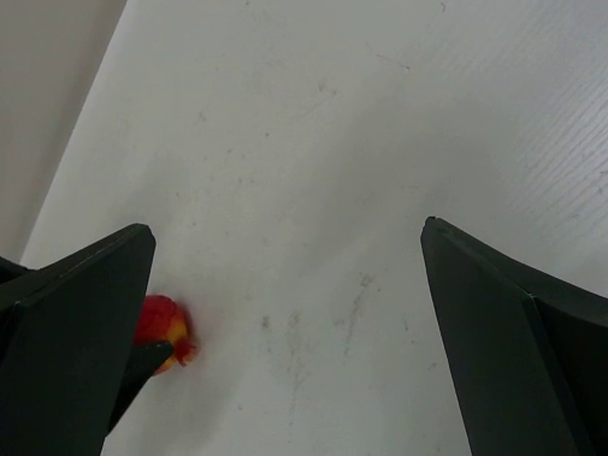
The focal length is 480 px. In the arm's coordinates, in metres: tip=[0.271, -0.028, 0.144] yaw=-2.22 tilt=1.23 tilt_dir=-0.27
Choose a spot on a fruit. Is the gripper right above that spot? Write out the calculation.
Fruit: at (161, 325)
Spot straight below the gripper: (477, 241)
Error right in the image ~ -0.244 m
Error up in the image ~ -0.053 m
Image right, in the arm's axes = (cos(yaw), sin(yaw)) = (cos(-2.22), sin(-2.22)) = (-0.605, -0.797)
Image up, in the arm's axes = (-sin(yaw), cos(yaw)) = (0.797, -0.605)
Move = error right * image right + error up * image up = -0.244 * (-0.605, -0.797) + (-0.053) * (0.797, -0.605) = (0.105, 0.227) m
New position = tip + move = (0.271, -0.028) + (0.105, 0.227) = (0.376, 0.199) m
Length of the move = sqrt(0.105**2 + 0.227**2) = 0.250 m
Lined up (within 0.02 m)? 0.250 >= 0.02, so no
